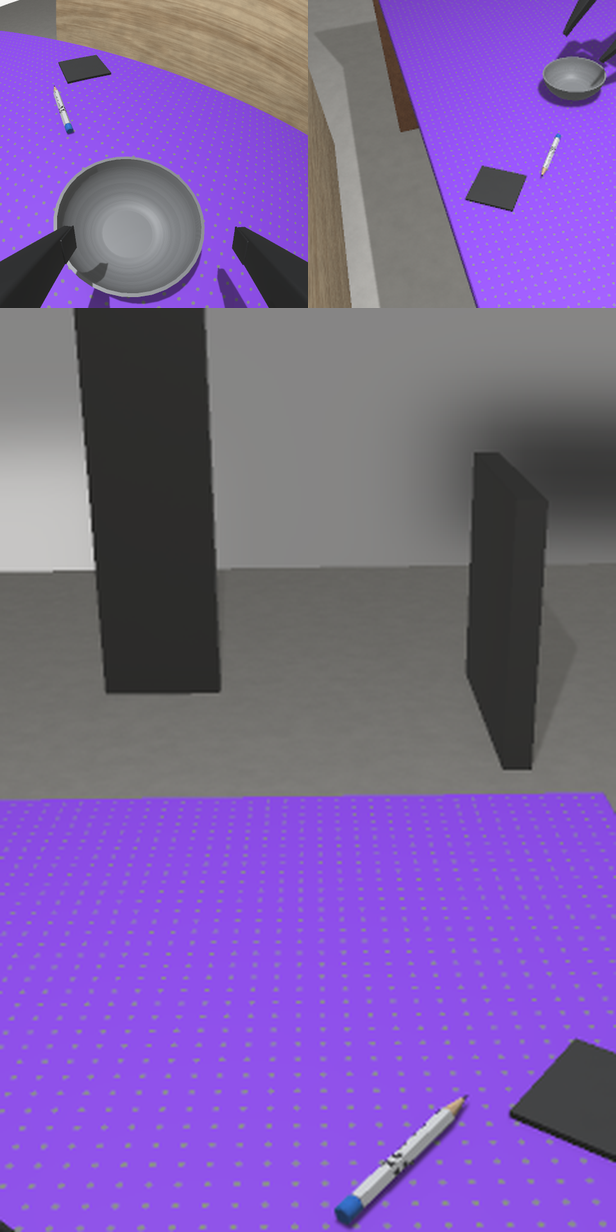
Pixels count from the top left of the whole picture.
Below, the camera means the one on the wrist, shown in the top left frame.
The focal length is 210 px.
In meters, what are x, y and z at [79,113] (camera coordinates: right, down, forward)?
(-0.112, -0.060, 0.303)

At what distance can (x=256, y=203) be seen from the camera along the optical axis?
0.257m

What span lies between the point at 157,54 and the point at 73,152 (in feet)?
1.928

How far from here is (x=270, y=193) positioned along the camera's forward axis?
0.890 ft

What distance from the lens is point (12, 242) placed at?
173 mm

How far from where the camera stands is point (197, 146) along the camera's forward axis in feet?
0.992

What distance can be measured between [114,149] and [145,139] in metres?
0.047

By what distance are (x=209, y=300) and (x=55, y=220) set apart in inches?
6.44

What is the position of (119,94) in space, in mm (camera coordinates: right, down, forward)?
(-59, -99, 347)

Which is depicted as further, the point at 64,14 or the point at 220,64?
the point at 64,14

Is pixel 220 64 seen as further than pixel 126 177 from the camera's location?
Yes

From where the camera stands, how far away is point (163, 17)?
1.982 feet

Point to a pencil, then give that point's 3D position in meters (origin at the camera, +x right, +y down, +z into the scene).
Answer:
(63, 111), at (-0.132, -0.061, 0.287)

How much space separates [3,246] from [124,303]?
13.4 cm

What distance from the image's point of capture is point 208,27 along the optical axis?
1.894 ft

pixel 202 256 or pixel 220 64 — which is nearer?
pixel 202 256

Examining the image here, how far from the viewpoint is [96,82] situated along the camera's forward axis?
1.180 feet

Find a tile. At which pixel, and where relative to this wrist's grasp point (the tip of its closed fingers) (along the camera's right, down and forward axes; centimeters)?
(83, 69), offset (-13.6, -21.5, 25.4)

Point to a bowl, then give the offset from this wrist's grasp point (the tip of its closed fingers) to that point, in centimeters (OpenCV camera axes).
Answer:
(131, 225), offset (-2.4, 2.1, 8.8)

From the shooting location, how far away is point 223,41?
0.592 metres
